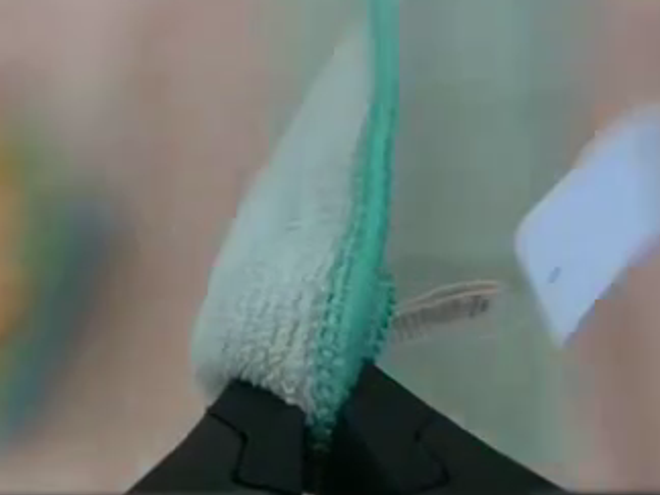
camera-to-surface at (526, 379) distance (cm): 29.9
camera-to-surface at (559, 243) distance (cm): 32.0
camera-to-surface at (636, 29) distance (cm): 35.7
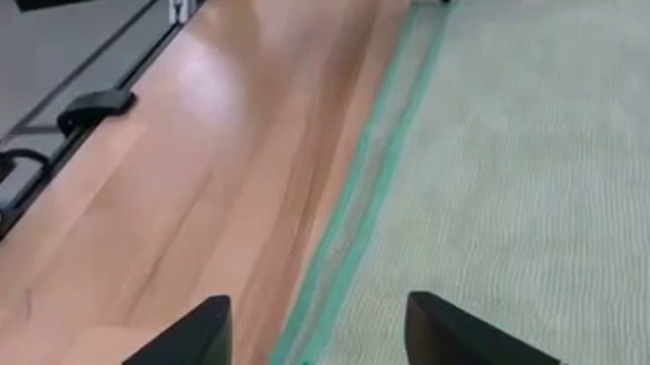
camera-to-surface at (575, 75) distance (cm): 33.9
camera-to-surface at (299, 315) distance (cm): 23.1
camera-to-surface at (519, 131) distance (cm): 30.6
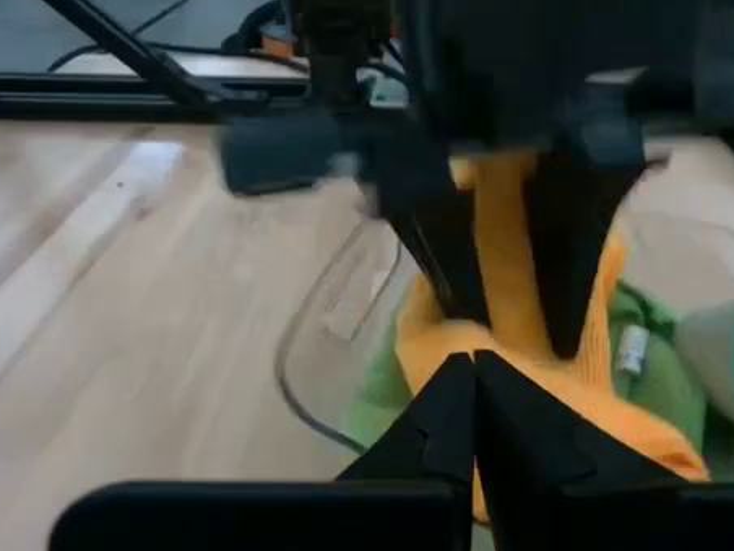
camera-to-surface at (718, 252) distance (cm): 33.4
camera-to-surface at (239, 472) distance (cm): 24.3
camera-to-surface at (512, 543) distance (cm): 7.3
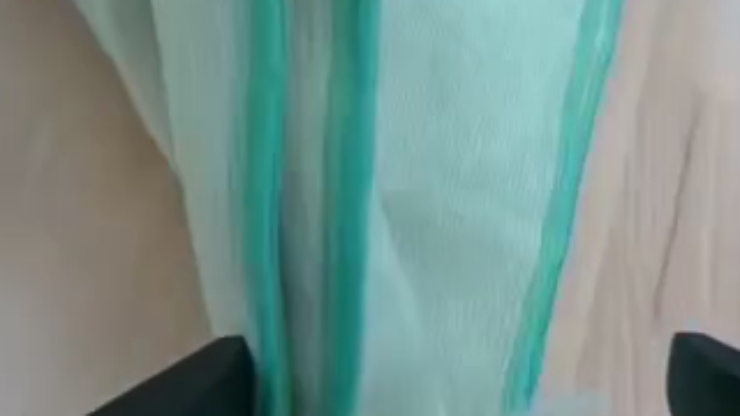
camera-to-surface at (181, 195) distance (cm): 20.8
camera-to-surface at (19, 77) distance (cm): 20.6
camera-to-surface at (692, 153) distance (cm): 29.0
